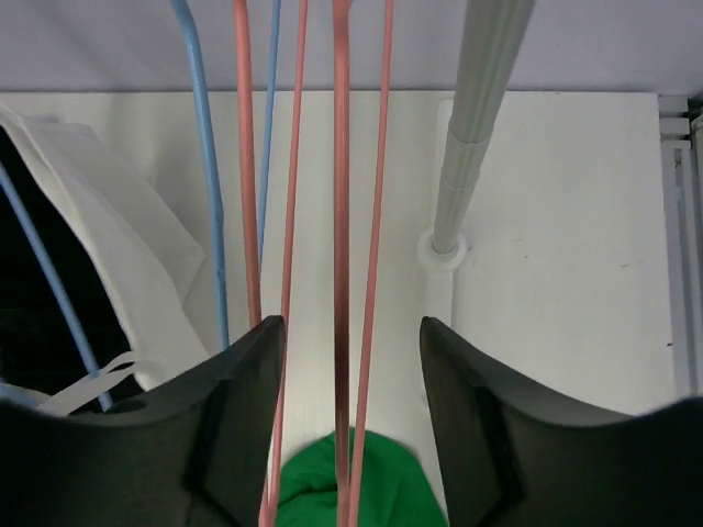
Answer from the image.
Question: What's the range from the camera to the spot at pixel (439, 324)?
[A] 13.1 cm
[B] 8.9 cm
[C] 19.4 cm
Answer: [A]

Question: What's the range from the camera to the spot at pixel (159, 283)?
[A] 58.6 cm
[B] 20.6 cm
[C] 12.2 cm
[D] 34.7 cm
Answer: [D]

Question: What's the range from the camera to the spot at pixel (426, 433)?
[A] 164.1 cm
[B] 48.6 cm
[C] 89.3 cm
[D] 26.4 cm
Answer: [B]

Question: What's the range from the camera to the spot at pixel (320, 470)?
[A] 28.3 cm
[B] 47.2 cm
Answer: [B]

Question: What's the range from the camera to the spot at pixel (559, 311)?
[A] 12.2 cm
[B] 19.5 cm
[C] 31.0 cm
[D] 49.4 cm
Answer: [D]

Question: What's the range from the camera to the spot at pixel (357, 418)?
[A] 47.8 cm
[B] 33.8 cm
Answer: [A]

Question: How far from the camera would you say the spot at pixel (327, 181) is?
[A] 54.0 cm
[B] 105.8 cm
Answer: [A]

